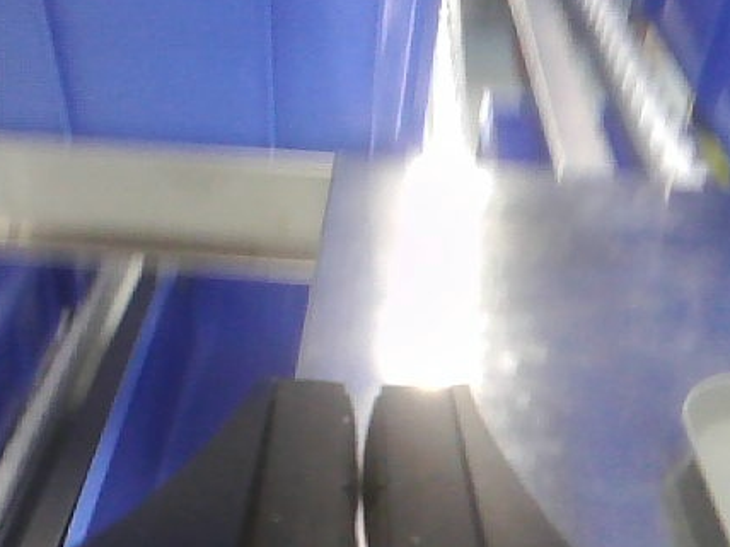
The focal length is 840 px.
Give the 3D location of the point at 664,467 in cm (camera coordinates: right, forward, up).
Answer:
(11.3, 32.9, -7.3)

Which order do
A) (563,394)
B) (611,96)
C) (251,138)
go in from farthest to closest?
(611,96) → (251,138) → (563,394)

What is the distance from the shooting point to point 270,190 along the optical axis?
1.889ft

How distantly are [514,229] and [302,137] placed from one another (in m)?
0.160

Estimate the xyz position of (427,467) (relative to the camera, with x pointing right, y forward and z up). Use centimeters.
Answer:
(0.7, 9.8, -2.2)

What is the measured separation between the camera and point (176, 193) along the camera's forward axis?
22.85 inches

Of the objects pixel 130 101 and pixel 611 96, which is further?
pixel 611 96

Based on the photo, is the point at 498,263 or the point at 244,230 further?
the point at 244,230

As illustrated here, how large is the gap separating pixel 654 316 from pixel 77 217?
0.392 metres

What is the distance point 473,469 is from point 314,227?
1.645 ft

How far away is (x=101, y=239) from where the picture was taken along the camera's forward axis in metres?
0.611

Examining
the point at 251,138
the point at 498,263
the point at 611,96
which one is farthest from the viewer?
the point at 611,96

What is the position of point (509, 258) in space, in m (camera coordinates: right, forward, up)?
(0.077, 0.452, 0.008)

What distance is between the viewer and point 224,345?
1.227m

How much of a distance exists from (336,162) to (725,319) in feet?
0.794

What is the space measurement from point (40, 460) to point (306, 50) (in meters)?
0.755

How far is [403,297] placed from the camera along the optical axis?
41.6cm

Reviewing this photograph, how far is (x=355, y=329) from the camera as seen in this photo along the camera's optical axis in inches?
15.41

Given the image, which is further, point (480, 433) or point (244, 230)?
point (244, 230)

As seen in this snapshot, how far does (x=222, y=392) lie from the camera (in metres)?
1.140

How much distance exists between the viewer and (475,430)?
0.106 metres

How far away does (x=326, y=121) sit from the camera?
0.546 m

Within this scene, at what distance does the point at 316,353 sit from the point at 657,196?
26.1 centimetres
